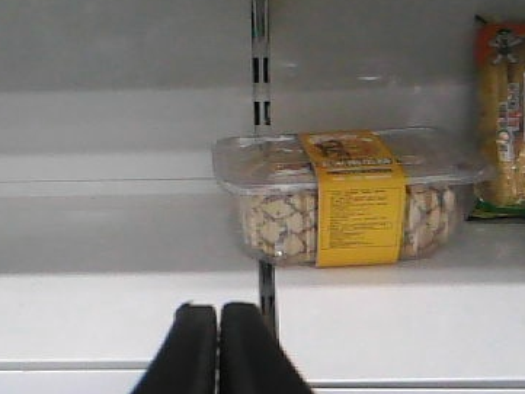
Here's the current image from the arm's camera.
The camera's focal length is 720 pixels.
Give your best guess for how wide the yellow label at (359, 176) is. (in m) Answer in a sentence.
For the yellow label at (359, 176), the width is 0.071 metres.
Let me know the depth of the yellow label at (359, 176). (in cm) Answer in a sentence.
The camera sees the yellow label at (359, 176) at a depth of 60.1 centimetres.
